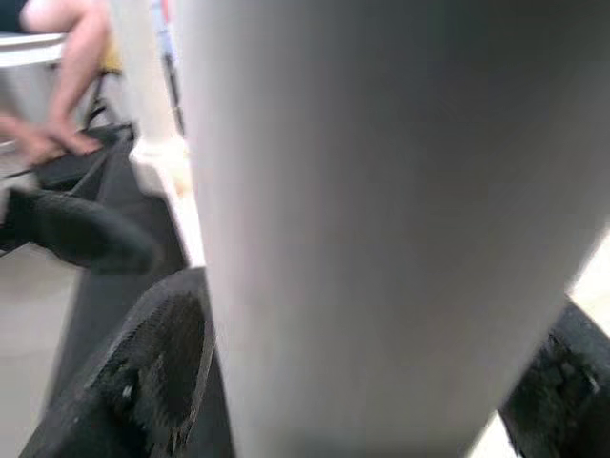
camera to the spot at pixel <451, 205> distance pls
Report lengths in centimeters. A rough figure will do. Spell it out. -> Five centimetres
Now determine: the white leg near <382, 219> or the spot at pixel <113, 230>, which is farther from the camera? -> The spot at pixel <113, 230>
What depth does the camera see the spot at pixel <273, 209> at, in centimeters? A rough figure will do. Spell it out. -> Five centimetres
